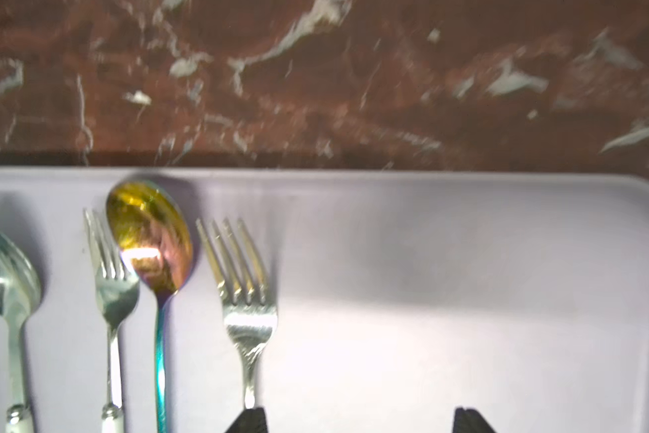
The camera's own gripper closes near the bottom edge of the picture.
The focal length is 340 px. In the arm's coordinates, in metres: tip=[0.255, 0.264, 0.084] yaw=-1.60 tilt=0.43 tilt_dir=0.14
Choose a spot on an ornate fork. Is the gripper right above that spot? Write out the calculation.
Ornate fork: pixel (247, 298)
Going straight down, the gripper lands at: (370, 339)
Error right in the picture ≈ -0.062 m
Error up in the picture ≈ 0.018 m
Picture right, in the arm's axes = (cos(yaw), sin(yaw)) = (cos(-1.60), sin(-1.60)) = (-0.029, -1.000)
Picture up, in the arm's axes = (-sin(yaw), cos(yaw)) = (1.000, -0.029)
Move = error right × picture right + error up × picture up = -0.062 × (-0.029, -1.000) + 0.018 × (1.000, -0.029) = (0.020, 0.061) m
New position = tip + move = (0.255, 0.264) + (0.020, 0.061) = (0.275, 0.325) m
Distance to move = √(0.020² + 0.061²) = 0.064 m
Lined up (within 0.02 m)? 0.064 ≥ 0.02, so no
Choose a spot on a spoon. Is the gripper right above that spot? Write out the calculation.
Spoon: pixel (2, 282)
Going straight down, the gripper lands at: (370, 339)
Error right in the picture ≈ -0.180 m
Error up in the picture ≈ 0.025 m
Picture right, in the arm's axes = (cos(yaw), sin(yaw)) = (cos(-1.60), sin(-1.60)) = (-0.029, -1.000)
Picture up, in the arm's axes = (-sin(yaw), cos(yaw)) = (1.000, -0.029)
Move = error right × picture right + error up × picture up = -0.180 × (-0.029, -1.000) + 0.025 × (1.000, -0.029) = (0.030, 0.179) m
New position = tip + move = (0.255, 0.264) + (0.030, 0.179) = (0.285, 0.443) m
Distance to move = √(0.030² + 0.179²) = 0.181 m
Lined up (within 0.02 m)? 0.181 ≥ 0.02, so no
